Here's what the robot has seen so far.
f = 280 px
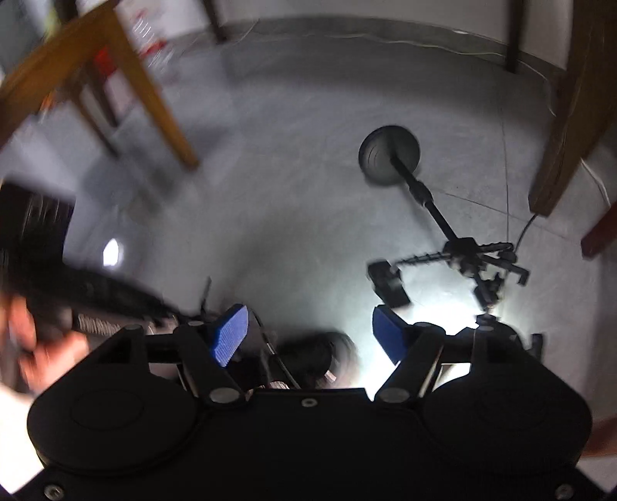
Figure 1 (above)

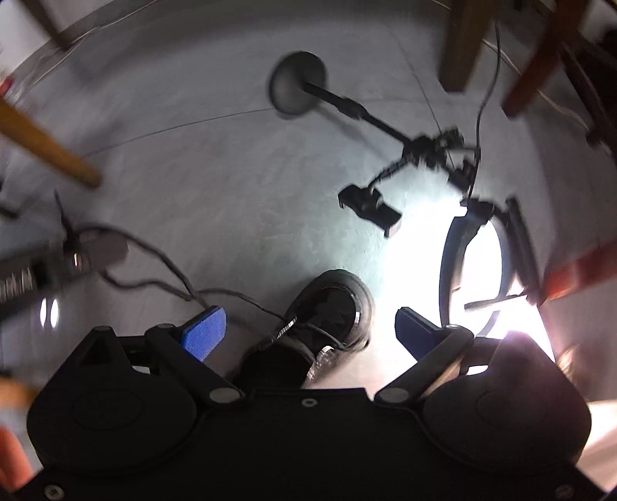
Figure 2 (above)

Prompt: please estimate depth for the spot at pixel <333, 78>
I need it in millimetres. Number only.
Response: 478

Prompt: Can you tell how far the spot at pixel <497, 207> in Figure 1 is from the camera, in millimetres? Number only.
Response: 428

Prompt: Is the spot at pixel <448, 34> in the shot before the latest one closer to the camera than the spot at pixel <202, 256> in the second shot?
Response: no

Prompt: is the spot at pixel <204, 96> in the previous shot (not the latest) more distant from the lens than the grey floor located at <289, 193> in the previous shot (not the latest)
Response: yes

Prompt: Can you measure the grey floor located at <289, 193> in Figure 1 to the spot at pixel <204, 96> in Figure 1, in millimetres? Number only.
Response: 553

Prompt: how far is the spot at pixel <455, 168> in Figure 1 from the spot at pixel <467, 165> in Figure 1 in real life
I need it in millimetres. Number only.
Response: 31

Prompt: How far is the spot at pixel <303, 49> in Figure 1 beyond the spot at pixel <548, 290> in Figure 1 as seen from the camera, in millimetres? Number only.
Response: 537

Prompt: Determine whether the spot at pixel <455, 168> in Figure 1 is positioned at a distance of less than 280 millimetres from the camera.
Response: no

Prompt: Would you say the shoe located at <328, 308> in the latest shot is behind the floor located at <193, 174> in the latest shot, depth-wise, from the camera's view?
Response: no

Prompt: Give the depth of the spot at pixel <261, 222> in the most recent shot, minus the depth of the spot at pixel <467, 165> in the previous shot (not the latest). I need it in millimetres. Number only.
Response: -82

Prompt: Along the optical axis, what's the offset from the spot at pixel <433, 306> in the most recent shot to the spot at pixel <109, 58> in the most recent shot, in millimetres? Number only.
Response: 219

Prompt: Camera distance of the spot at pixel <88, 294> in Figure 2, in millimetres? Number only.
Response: 384

